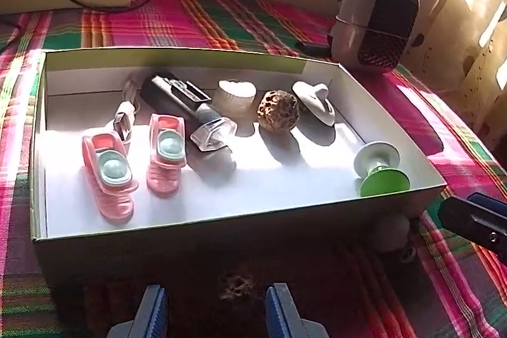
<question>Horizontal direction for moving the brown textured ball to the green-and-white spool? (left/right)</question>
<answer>right</answer>
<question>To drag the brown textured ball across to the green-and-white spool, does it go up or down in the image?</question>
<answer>down</answer>
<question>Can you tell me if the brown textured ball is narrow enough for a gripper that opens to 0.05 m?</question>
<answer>Yes.</answer>
